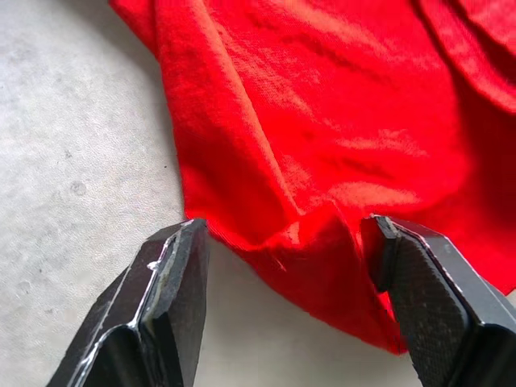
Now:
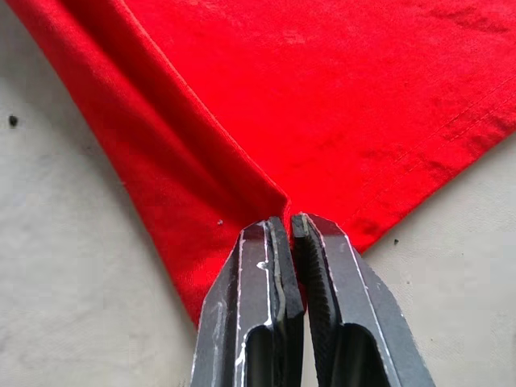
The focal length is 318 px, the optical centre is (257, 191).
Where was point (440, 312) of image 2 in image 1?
out of view
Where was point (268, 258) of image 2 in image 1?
on the gripper
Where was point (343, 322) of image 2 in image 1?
on the gripper
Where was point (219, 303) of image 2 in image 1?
on the gripper
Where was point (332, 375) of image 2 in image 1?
on the gripper
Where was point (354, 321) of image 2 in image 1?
on the gripper
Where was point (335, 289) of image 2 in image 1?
on the gripper
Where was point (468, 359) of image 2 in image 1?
out of view
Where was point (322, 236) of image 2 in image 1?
on the gripper
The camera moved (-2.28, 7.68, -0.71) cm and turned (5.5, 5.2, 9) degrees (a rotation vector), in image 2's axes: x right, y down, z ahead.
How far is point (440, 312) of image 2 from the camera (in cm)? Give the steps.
Match in image 1: out of view, so can't triangulate
Depth by eye: about 11.7 cm
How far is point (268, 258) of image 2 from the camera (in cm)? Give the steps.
Match in image 1: it moves with the camera, so can't triangulate
Depth by eye: about 7.2 cm
